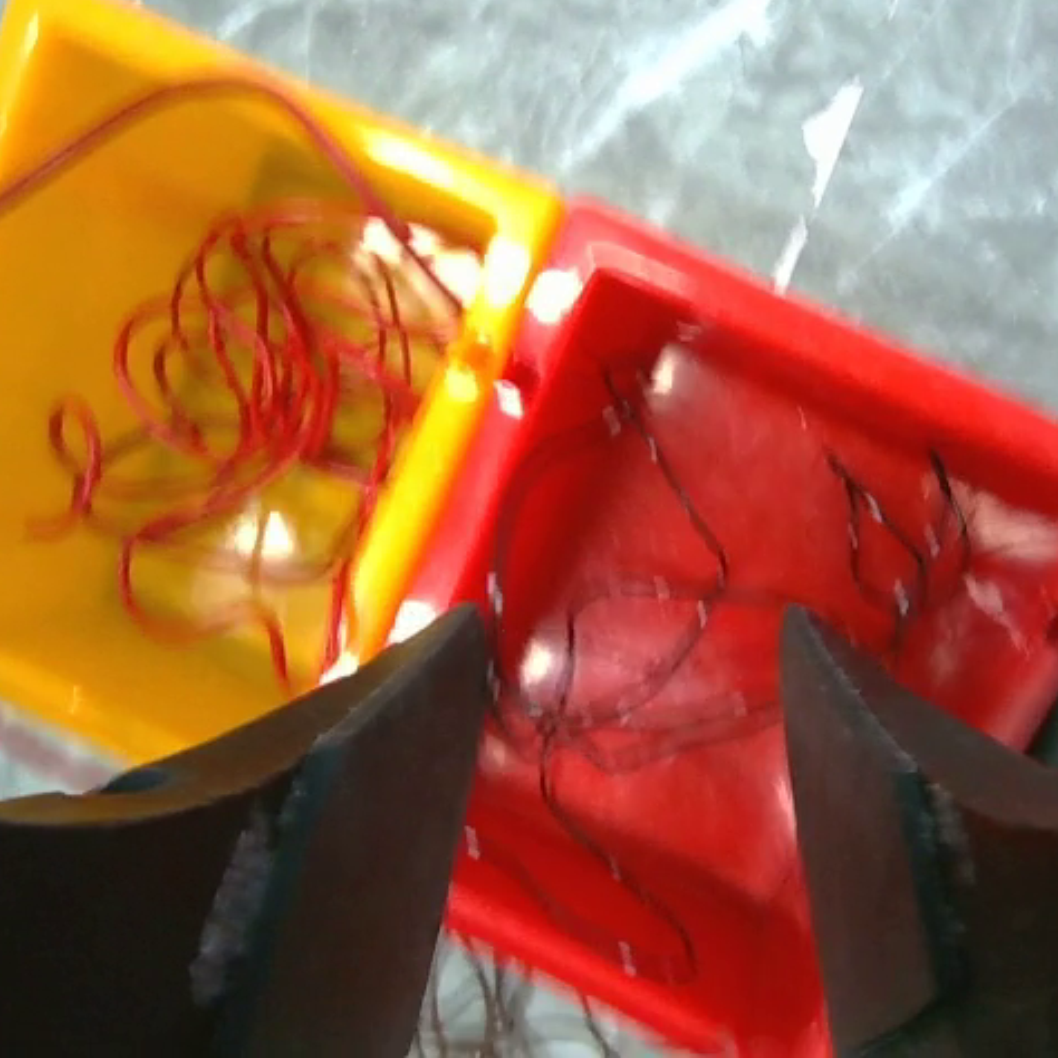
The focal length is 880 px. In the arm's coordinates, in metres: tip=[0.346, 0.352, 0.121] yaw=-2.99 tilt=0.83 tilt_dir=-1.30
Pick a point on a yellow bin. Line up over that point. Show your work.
Yellow bin: pixel (32, 297)
Going straight down, the gripper lands at: (692, 567)
Error right in the picture: about -0.140 m
Error up in the picture: about 0.065 m
Picture right, in the arm's axes = (cos(yaw), sin(yaw)) = (cos(-2.99), sin(-2.99)) = (-0.989, -0.151)
Picture up, in the arm's axes = (-sin(yaw), cos(yaw)) = (0.151, -0.989)
Move = error right * picture right + error up * picture up = -0.140 * (-0.989, -0.151) + 0.065 * (0.151, -0.989) = (0.148, -0.043) m
Target = tip + move = (0.346, 0.352) + (0.148, -0.043) = (0.494, 0.309) m
Length of the move = sqrt(0.148^2 + (-0.043)^2) = 0.154 m
Lined up already (within 0.02 m)? 0.154 >= 0.02, so no
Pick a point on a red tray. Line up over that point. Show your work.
Red tray: pixel (731, 438)
Going straight down, the gripper lands at: (692, 567)
Error right in the picture: about 0.010 m
Error up in the picture: about 0.035 m
Picture right, in the arm's axes = (cos(yaw), sin(yaw)) = (cos(-2.99), sin(-2.99)) = (-0.989, -0.151)
Picture up, in the arm's axes = (-sin(yaw), cos(yaw)) = (0.151, -0.989)
Move = error right * picture right + error up * picture up = 0.010 * (-0.989, -0.151) + 0.035 * (0.151, -0.989) = (-0.005, -0.036) m
Target = tip + move = (0.346, 0.352) + (-0.005, -0.036) = (0.341, 0.316) m
Length of the move = sqrt((-0.005)^2 + (-0.036)^2) = 0.036 m
Lined up already (within 0.02 m)? 0.036 >= 0.02, so no
